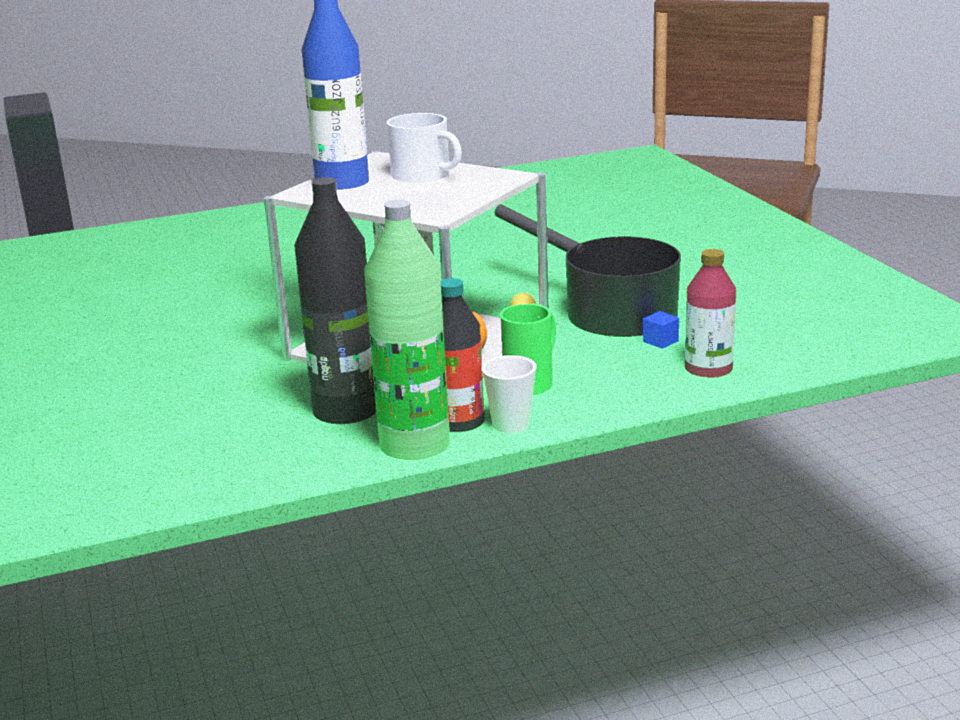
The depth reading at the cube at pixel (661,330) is 1.81 m.
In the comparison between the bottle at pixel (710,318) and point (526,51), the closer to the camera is the bottle at pixel (710,318).
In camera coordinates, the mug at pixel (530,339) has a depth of 1.67 m.
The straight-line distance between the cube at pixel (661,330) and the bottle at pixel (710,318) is 0.13 m.
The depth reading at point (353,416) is 1.65 m.
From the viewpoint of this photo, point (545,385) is 1.71 m away.
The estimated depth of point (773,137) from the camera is 4.48 m.
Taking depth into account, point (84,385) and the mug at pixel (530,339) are 0.63 m apart.
